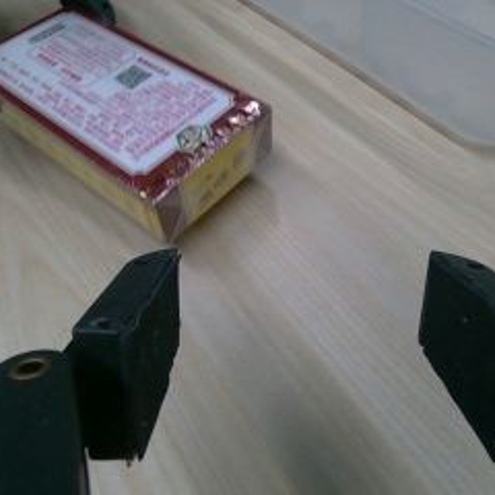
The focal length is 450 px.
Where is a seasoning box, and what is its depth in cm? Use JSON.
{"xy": [159, 135], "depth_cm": 16.0}
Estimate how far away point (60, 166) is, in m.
0.206
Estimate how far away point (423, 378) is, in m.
0.140
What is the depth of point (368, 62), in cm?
21.1
